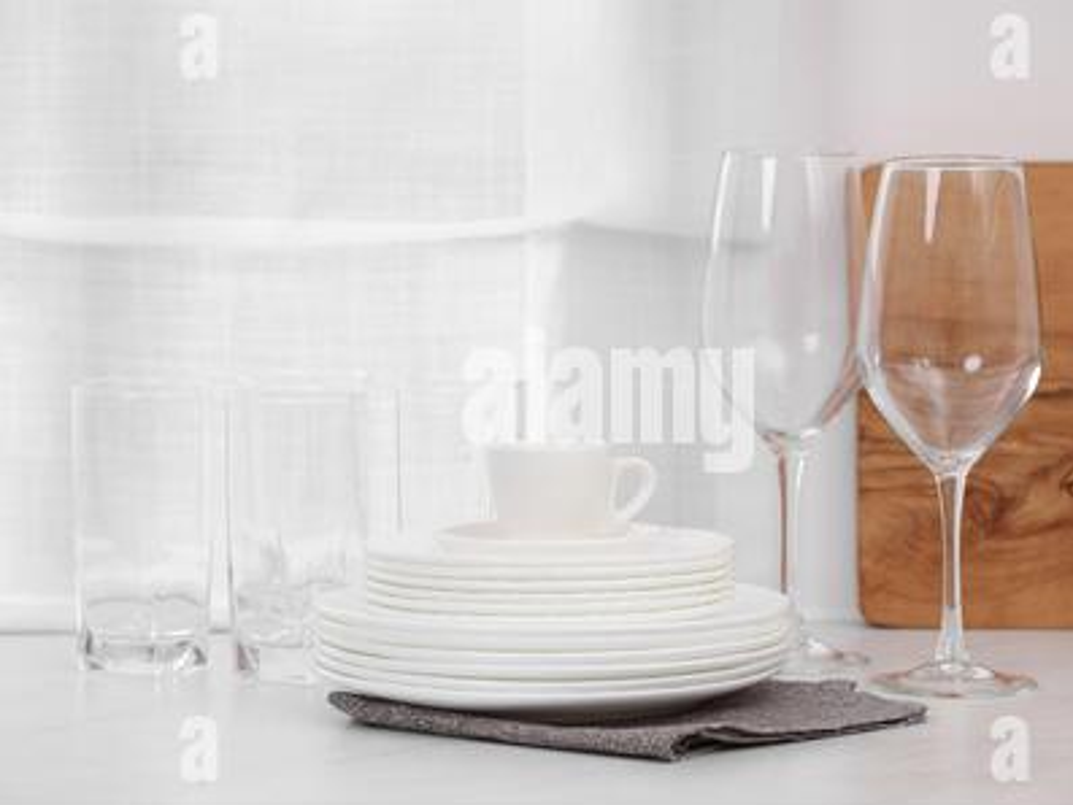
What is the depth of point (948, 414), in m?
1.628
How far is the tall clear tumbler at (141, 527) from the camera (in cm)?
174.8
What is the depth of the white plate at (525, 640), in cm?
155.1
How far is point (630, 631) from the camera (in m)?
1.553
